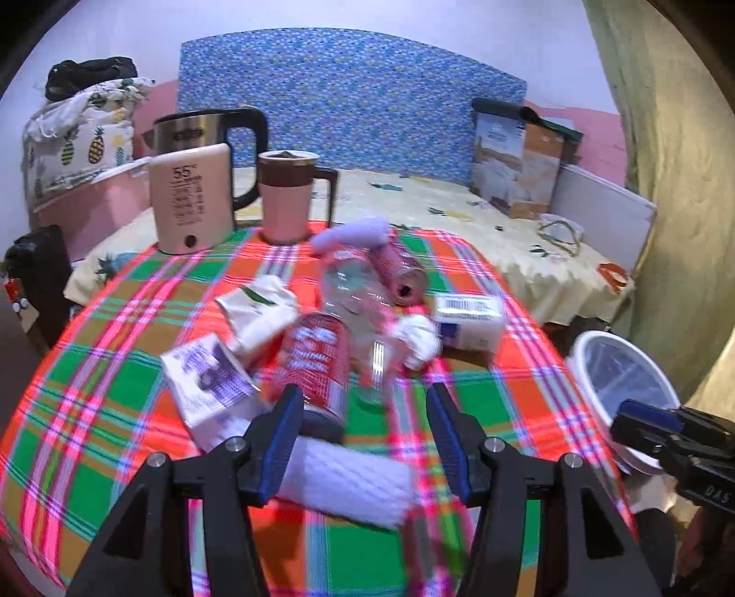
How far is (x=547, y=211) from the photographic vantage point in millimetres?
1203

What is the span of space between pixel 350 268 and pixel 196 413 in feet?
0.56

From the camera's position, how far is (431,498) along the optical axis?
147 millimetres

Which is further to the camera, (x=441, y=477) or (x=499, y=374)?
(x=499, y=374)

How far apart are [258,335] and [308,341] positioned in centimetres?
5.1

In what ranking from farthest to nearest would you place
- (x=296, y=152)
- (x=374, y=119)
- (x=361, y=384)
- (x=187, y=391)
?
1. (x=374, y=119)
2. (x=296, y=152)
3. (x=361, y=384)
4. (x=187, y=391)

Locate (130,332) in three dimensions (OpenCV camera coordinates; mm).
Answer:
(-239, 16, 218)

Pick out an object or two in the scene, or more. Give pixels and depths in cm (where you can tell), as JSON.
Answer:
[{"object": "white wall", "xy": [151, 51]}, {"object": "plaid cloth", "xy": [115, 381]}, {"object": "red drink can", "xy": [314, 368], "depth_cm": 16.2}, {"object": "blue patterned board", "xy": [348, 101], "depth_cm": 110.9}, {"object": "olive curtain", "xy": [679, 184]}, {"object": "white ridged foam sleeve", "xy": [342, 480], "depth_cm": 12.5}]

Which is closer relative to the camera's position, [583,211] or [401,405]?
[401,405]

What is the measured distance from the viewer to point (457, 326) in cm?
23.0

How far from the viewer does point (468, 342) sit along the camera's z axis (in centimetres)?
23.5

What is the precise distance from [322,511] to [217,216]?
1.343 ft

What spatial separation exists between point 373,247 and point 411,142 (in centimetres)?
130.4

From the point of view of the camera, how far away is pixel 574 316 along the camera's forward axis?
743 mm

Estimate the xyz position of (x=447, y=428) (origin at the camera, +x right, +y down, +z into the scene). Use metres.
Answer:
(0.028, 0.037, 0.087)

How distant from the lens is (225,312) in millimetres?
183

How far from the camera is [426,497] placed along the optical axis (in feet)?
0.48

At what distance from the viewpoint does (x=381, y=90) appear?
1091 millimetres
